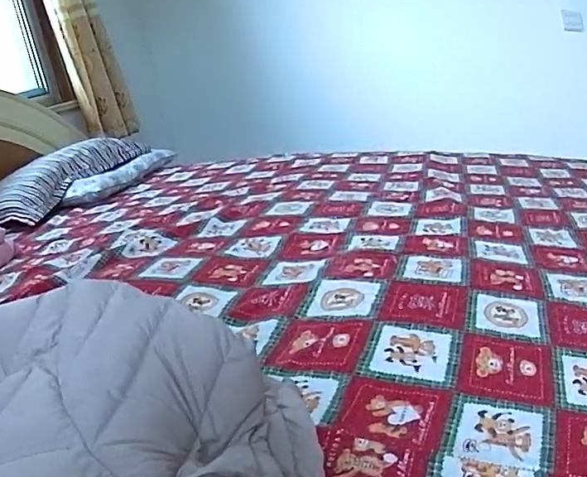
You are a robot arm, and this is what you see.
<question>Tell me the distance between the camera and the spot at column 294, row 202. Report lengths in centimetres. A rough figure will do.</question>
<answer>103 centimeters</answer>
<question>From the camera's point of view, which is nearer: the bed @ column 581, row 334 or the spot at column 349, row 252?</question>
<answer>the bed @ column 581, row 334</answer>
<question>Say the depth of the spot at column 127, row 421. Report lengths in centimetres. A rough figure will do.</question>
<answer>23 centimeters</answer>
